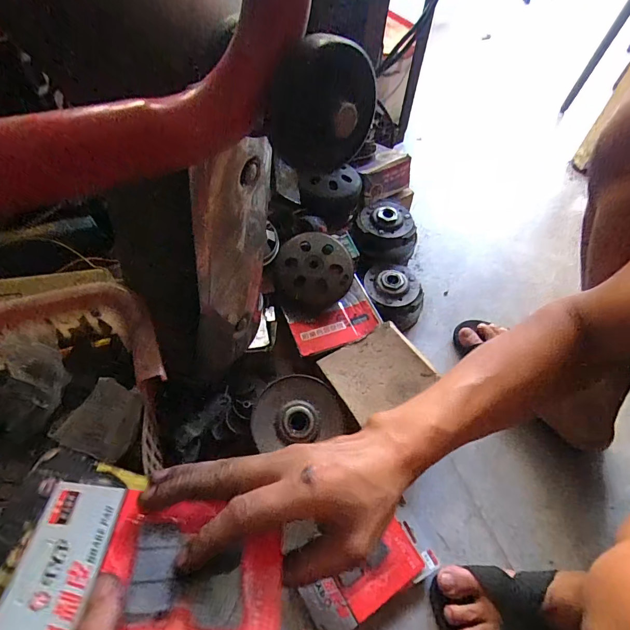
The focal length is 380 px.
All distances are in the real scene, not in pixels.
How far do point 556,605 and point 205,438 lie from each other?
0.485 meters

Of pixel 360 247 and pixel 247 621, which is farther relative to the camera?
pixel 360 247

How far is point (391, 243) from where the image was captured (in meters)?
0.747

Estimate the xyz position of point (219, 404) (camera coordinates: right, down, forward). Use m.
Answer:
(-0.138, 0.129, 0.547)

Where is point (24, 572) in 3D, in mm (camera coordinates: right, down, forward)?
(-167, 148, 217)

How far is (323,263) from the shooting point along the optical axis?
0.631 m

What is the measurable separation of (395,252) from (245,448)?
465mm

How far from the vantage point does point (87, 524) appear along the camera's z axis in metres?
0.242

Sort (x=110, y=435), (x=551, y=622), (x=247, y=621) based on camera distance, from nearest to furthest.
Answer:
(x=247, y=621), (x=110, y=435), (x=551, y=622)

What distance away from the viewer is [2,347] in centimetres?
37.4

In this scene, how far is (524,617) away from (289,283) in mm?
535

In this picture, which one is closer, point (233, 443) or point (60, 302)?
point (60, 302)

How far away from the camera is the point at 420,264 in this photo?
0.845 m

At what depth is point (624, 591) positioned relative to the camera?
6.36 inches

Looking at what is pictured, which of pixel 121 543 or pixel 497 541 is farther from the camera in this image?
pixel 497 541

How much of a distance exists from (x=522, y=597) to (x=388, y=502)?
350 millimetres

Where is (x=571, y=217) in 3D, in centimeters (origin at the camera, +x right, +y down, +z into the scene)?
(61.2, -23.3, 90.2)

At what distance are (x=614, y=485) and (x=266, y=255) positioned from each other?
0.658 m

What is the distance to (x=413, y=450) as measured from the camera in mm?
298

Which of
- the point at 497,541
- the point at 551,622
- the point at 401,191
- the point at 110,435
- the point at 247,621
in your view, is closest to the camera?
the point at 247,621

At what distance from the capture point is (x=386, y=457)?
0.951 ft

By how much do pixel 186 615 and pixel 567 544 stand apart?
559 millimetres

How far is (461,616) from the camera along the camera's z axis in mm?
466
